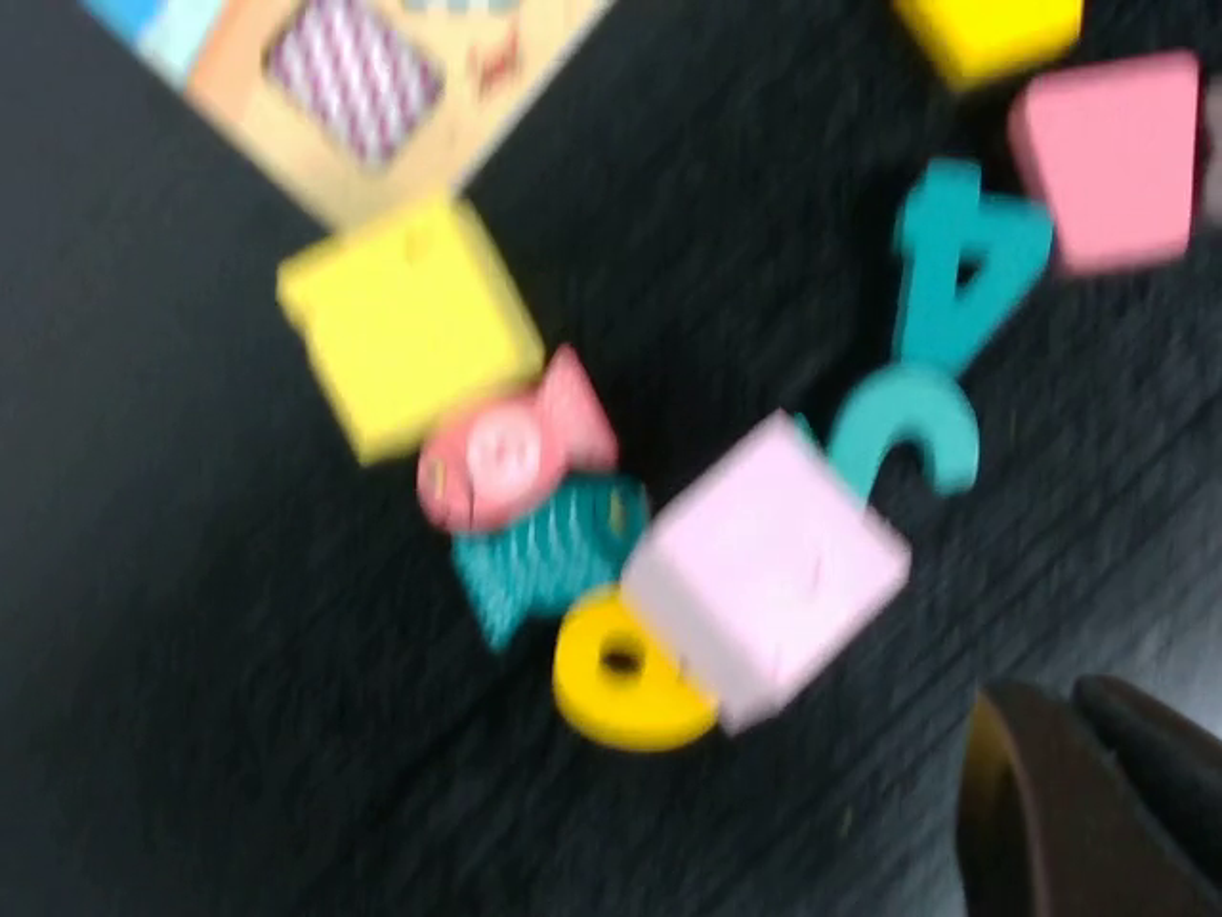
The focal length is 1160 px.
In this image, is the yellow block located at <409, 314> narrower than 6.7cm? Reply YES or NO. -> YES.
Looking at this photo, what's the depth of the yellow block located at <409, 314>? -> 22.7cm, roughly.
